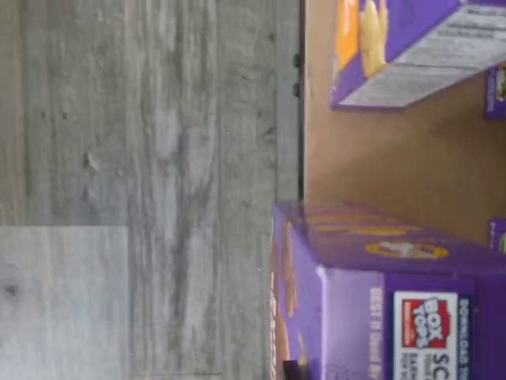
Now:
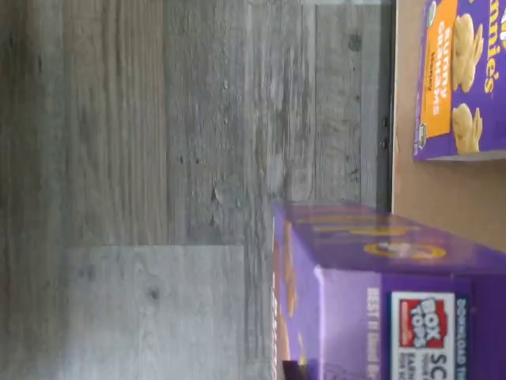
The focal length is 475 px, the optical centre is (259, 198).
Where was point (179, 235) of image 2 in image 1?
[42, 213]
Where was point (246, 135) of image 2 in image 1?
[128, 83]
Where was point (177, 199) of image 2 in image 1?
[39, 166]
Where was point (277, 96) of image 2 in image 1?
[167, 32]
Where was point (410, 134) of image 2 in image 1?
[327, 73]
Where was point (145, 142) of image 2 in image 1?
out of view
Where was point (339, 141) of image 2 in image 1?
[249, 92]
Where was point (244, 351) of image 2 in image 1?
[130, 361]
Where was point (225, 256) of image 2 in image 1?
[103, 240]
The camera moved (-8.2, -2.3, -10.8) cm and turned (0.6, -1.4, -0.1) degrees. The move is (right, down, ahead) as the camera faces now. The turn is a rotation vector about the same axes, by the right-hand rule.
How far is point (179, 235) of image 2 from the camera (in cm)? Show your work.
Same point in image 1: (42, 213)
Lens distortion: small
With the camera's turn undone = (42, 213) rotated by (-0.6, 1.4, 0.1) degrees = (56, 217)
Parallax in x = 56 - 179 = -123 px
Pixels from centre = 56 - 259 = -203 px
Depth = (focal length * move right - pixels from centre * move ahead) / parallax = (475 * (-8.2) - (-203) * (-10.8)) / (-123) = (-3895 - 2192.4) / (-123) = -6087.4 / (-123) = 49.5 cm
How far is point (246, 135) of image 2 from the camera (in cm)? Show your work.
Same point in image 1: (128, 83)
Lens distortion: small
With the camera's turn undone = (128, 83) rotated by (-0.6, 1.4, 0.1) degrees = (141, 89)
Parallax in x = 141 - 246 = -105 px
Pixels from centre = 141 - 259 = -118 px
Depth = (focal length * move right - pixels from centre * move ahead) / parallax = (475 * (-8.2) - (-118) * (-10.8)) / (-105) = (-3895 - 1274.4) / (-105) = -5169.4 / (-105) = 49.2 cm
